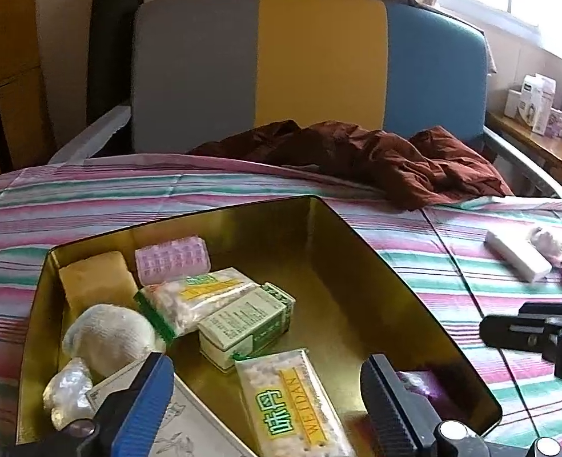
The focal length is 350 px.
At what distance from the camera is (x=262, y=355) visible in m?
0.248

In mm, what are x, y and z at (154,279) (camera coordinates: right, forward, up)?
(-107, 282, -42)

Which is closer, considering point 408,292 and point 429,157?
point 408,292

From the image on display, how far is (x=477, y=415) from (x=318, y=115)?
890mm

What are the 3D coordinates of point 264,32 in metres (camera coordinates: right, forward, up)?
(-0.039, 0.872, 0.549)

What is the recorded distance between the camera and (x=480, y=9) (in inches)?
41.44

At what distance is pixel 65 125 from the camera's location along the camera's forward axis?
3.932 ft

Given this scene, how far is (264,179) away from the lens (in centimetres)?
49.2

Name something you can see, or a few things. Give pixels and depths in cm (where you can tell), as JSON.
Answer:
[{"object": "crumpled brown cloth", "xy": [358, 157], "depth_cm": 46.4}, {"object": "clear green-edged cracker packet", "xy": [296, 420]}, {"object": "pink ribbed roller", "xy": [171, 259], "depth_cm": 29.3}, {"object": "tan block", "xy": [93, 277], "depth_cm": 26.3}, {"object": "purple wrapper", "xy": [415, 383]}]

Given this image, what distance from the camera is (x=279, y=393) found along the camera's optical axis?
194 millimetres

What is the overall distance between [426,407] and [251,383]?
0.142m

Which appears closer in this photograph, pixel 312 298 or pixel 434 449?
pixel 434 449

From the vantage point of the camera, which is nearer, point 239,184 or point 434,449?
point 434,449

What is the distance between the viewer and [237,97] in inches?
36.61

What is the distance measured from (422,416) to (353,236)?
22.6cm

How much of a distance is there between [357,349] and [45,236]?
38.0cm

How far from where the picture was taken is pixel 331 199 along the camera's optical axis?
458mm

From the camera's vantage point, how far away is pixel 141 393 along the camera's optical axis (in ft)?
0.285
